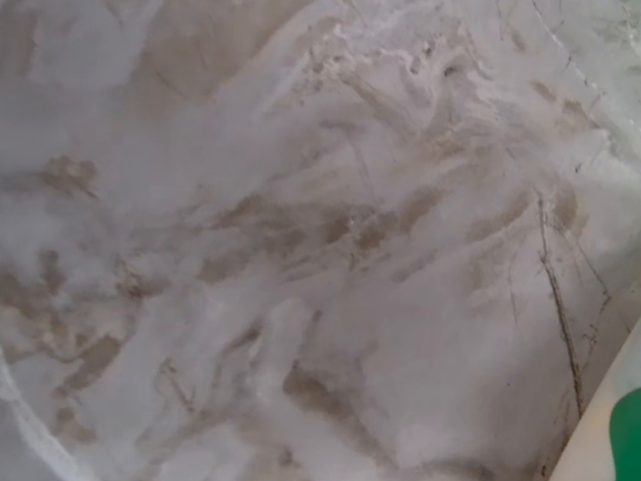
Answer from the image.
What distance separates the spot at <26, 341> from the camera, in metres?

Approximately 0.172 metres.

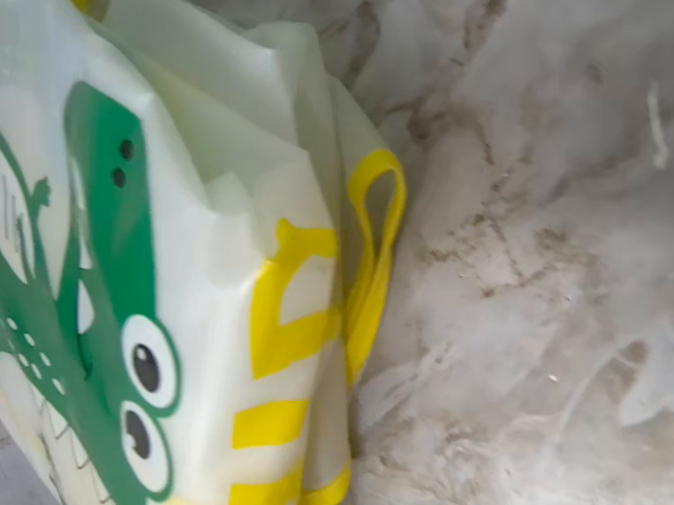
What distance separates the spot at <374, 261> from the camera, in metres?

Approximately 0.174 metres.

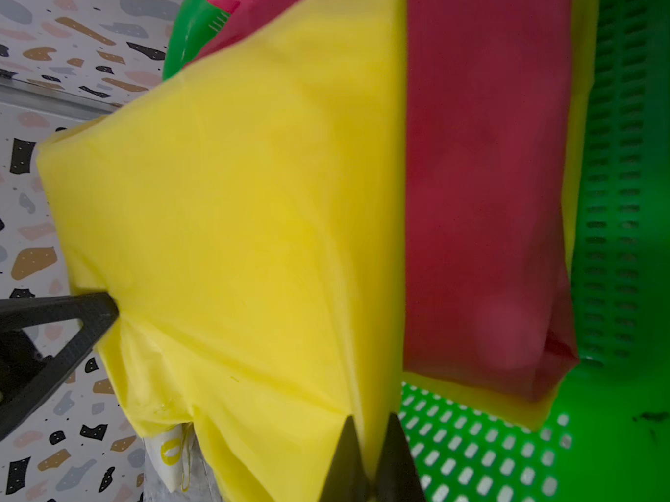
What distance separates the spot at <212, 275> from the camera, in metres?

Approximately 0.123 metres.

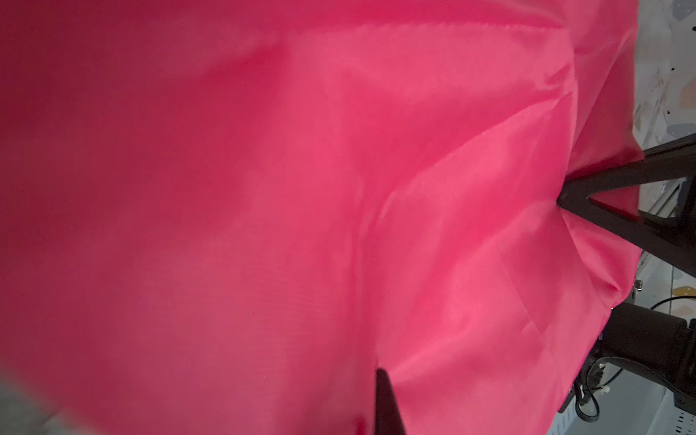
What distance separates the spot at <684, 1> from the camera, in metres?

Approximately 0.351 metres.

